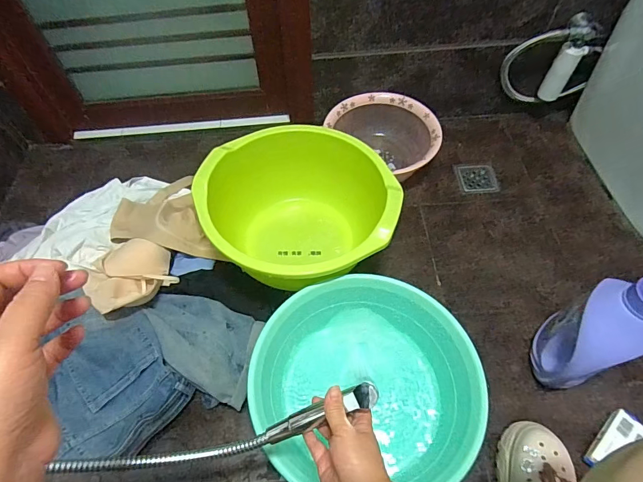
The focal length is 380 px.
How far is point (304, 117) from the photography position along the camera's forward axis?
111.0 cm

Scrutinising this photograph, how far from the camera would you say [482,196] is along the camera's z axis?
40.69 inches

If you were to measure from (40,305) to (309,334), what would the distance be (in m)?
0.610

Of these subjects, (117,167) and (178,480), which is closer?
(178,480)

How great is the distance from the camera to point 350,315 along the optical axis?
0.800 metres

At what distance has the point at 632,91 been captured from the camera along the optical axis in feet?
2.942

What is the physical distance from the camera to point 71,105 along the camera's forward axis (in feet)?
3.621

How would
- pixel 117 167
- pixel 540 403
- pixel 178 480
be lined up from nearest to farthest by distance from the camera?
1. pixel 178 480
2. pixel 540 403
3. pixel 117 167

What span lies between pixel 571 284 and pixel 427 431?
477 mm

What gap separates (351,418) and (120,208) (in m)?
0.777

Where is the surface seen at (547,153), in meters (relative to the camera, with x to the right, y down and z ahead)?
(0.636, -0.246, 1.130)

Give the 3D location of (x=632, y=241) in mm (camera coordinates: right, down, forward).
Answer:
(711, 4, 917)

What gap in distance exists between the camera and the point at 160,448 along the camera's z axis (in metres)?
0.693

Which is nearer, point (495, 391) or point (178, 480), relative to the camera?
point (178, 480)

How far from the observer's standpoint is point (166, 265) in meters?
0.872

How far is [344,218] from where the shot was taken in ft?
3.069

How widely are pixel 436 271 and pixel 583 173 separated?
52.5 centimetres

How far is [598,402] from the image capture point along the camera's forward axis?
29.69 inches

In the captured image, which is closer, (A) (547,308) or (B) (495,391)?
(B) (495,391)

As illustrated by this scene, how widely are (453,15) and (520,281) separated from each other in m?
0.632

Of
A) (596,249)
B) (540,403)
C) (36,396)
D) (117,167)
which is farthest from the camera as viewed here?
(117,167)

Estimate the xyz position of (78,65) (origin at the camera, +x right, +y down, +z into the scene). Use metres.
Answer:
(-0.662, -0.476, 1.023)

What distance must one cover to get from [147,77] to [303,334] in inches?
36.98
